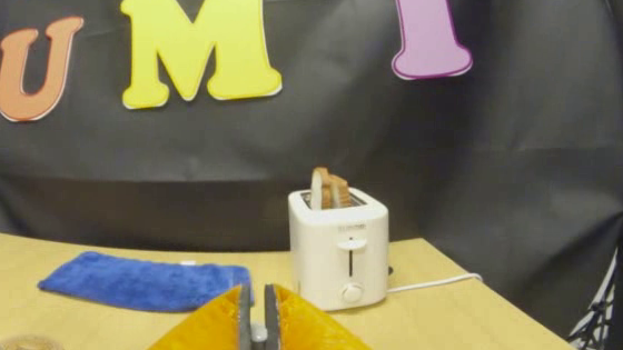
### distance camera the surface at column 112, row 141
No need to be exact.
72 centimetres

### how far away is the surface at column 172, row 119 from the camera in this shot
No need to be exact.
70 centimetres

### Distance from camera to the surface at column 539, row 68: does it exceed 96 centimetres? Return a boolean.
False

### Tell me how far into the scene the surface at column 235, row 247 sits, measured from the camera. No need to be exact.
77 centimetres

